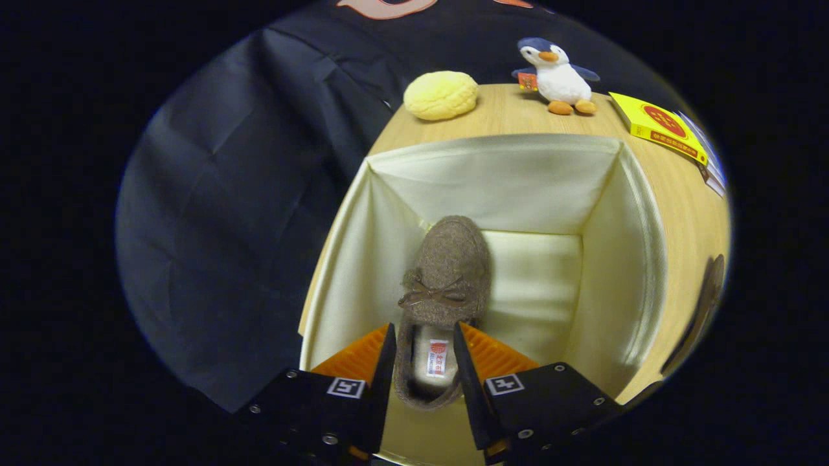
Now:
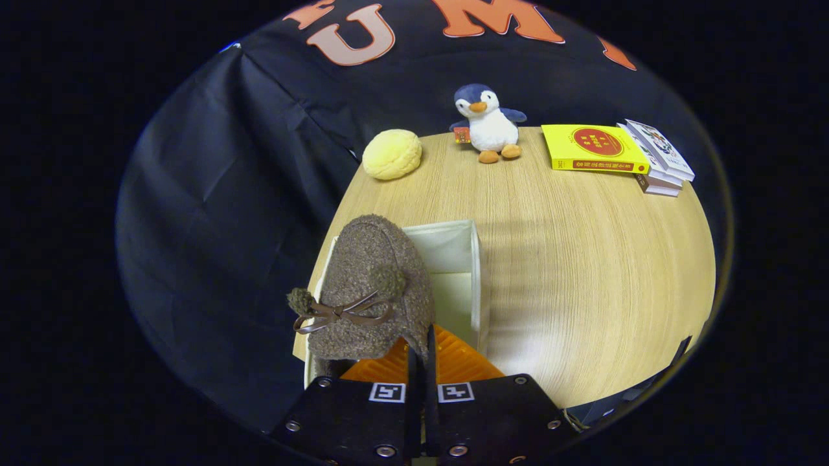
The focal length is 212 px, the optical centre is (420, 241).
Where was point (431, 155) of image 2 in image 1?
[487, 100]
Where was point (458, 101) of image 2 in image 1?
[525, 48]
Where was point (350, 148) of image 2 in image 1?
[384, 99]
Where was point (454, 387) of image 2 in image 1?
on the gripper
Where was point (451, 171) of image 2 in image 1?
[515, 116]
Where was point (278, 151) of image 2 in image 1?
[302, 98]
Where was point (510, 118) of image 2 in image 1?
[582, 75]
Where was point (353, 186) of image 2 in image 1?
[390, 128]
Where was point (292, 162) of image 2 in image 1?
[318, 110]
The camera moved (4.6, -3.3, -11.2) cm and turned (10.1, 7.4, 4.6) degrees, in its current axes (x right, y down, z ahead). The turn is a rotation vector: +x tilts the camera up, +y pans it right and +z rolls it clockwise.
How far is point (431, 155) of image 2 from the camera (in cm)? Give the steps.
In image 1: (487, 100)
Lens distortion: too large to triangulate
Estimated depth ≈ 56.0 cm
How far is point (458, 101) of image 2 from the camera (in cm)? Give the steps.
In image 1: (525, 48)
Lens distortion: too large to triangulate
Estimated depth ≈ 35.5 cm
